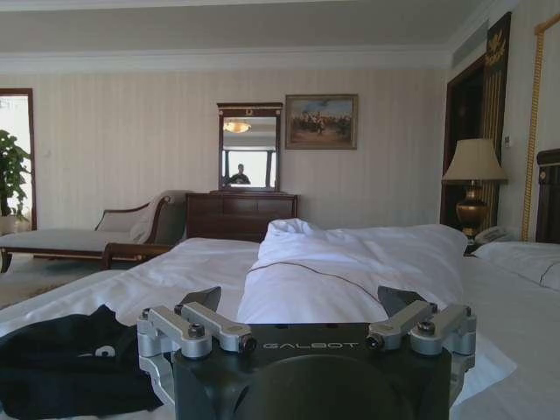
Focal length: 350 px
**Let me know the depth of the T-shirt at (74,362). Report lengths in m.**
0.57

**I'd like the distance from the camera to the spot at (83,263). Report lengths in m.**
3.97

**Depth of the spot at (41,40) from the viewer? Report lengths in m.**
3.65

**depth from camera for the spot at (176,101)
Report lengths in m.**
3.94

**Given 1.6 metres, is the spot at (300,167) nearer the camera than that? Write 1 for yes and 0 for no.**
0

**What's the camera depth reading for the spot at (461,121)? Report lengths in m.**
3.47

**is the camera less than 6 metres away from the spot at (254,36)
Write 1 for yes and 0 for no.**
1

